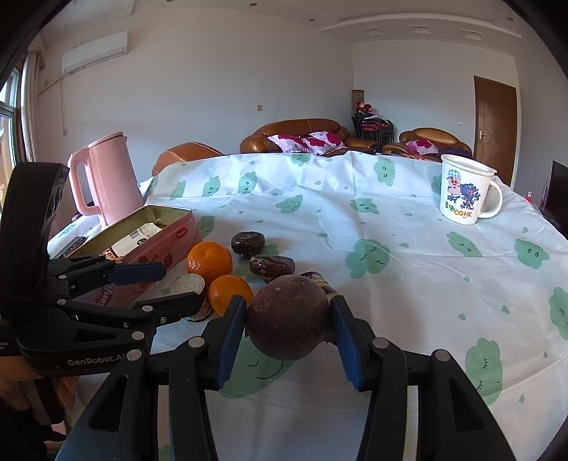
Is the white cartoon mug @ <463, 193> nearer to the camera than the pink kettle @ <106, 177>, or the other way round? the white cartoon mug
What's the depth of the dark purple passion fruit @ <287, 316> in this frame in inches? Round it. roughly 4 inches
Report the depth value at the spot at pixel <412, 244>. [inches] Round it. roughly 9 inches
Does the camera see the spot at pixel <400, 130> from a shorter distance than the spot at pixel <452, 120>? no
